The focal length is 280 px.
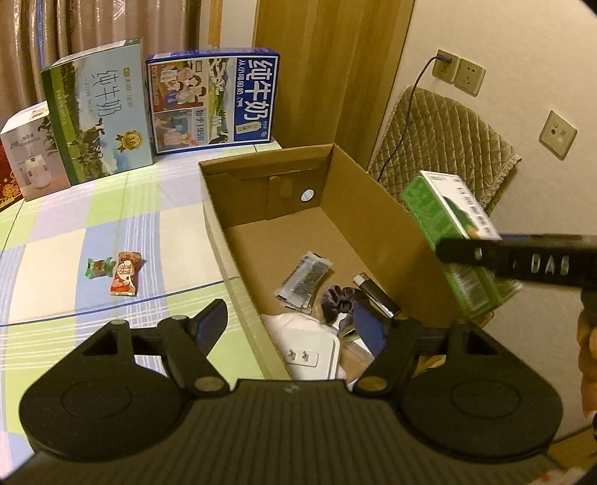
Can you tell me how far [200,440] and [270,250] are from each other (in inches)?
14.78

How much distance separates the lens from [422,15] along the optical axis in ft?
1.90

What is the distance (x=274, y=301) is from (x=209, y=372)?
0.30 m

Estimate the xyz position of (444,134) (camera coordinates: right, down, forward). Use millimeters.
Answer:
(413, -276, 636)

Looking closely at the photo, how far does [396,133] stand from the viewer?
0.78 metres

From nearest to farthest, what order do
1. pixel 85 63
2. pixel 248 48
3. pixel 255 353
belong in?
1. pixel 255 353
2. pixel 85 63
3. pixel 248 48

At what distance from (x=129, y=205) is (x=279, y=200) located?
275 mm

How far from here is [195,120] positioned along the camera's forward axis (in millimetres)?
539

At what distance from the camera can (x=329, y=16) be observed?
0.55 metres

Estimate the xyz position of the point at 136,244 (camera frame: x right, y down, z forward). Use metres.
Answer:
(-0.242, 0.013, 0.388)

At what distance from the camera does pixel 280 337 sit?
25.6 cm

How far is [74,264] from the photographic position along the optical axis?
0.34m

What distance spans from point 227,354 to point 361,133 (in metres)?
0.84

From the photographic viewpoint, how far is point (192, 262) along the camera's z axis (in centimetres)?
38.4

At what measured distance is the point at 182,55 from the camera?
1.409 feet

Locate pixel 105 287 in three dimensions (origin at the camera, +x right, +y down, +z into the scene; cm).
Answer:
(-26.5, 7.2, 32.7)

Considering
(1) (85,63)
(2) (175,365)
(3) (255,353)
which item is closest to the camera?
(2) (175,365)

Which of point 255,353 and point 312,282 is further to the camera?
point 312,282

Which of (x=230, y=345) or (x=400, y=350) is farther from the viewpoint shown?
(x=230, y=345)

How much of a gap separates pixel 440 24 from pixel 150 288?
952 mm

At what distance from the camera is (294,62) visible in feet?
2.02

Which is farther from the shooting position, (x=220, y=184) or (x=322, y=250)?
(x=322, y=250)

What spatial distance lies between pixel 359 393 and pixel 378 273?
1.166ft
